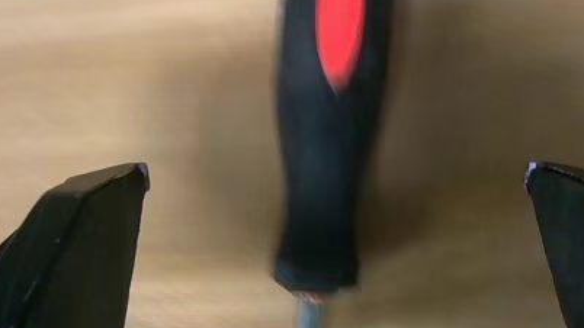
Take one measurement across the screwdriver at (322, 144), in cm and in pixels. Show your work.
True span: about 1.9 cm
Opposite edges: (280, 140), (370, 149)
Span in pixels = sqrt((370 - 280)^2 + (149 - 140)^2) = 90 px
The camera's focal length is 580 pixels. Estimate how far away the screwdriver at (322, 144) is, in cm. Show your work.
Distance from the camera = focal length * true span / span in pixels = 580 * 1.9 / 90 = 12.2 cm
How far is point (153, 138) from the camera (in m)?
0.138
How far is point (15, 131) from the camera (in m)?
0.144
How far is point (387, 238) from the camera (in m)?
0.127
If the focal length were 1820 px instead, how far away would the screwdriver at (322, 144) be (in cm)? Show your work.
Distance from the camera = focal length * true span / span in pixels = 1820 * 1.9 / 90 = 38.4 cm
